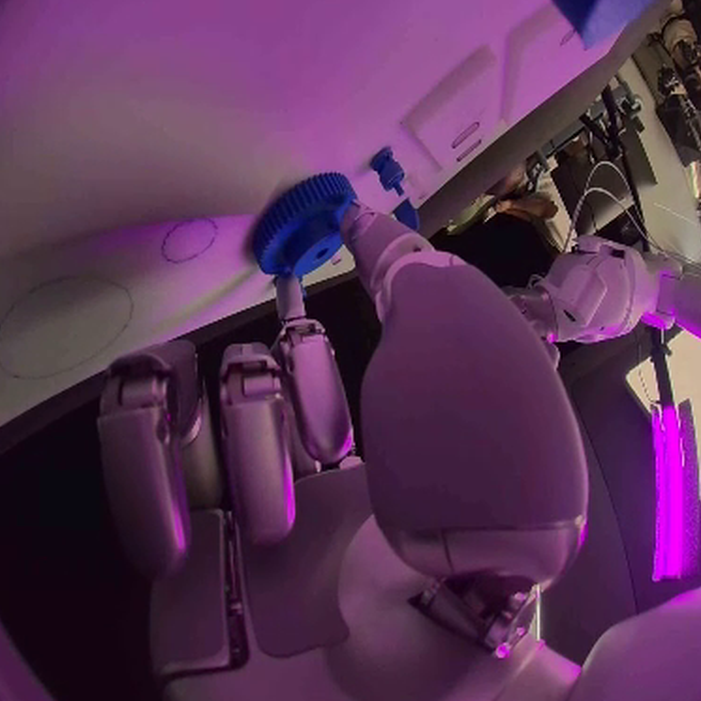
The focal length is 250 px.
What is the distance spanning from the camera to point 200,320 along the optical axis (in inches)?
6.09

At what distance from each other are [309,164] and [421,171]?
117 mm

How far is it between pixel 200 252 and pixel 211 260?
0.011 m

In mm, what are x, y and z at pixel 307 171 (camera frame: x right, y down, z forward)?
(-19, -61, 97)

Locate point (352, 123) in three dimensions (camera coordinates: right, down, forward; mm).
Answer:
(0, -71, 83)

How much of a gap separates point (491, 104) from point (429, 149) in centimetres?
5.0

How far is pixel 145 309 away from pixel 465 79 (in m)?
0.172

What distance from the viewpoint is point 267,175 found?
3.20 inches

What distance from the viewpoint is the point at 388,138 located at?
10.9cm

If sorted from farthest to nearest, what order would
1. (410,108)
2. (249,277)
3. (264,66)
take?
(249,277), (410,108), (264,66)

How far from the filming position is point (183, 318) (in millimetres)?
134

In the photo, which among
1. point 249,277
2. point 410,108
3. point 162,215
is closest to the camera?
point 162,215

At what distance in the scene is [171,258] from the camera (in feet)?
0.276

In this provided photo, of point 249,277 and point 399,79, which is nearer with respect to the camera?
point 399,79

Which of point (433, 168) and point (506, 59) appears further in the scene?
point (433, 168)

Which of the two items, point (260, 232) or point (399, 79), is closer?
point (399, 79)

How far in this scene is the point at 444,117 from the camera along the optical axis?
0.100 metres

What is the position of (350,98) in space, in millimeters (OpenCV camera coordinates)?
(-1, -68, 69)

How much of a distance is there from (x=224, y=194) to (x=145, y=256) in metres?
0.035

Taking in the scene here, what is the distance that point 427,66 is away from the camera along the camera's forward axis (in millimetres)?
71

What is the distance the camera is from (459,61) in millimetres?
74

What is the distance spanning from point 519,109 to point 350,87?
0.174 m

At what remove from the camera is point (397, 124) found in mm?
102
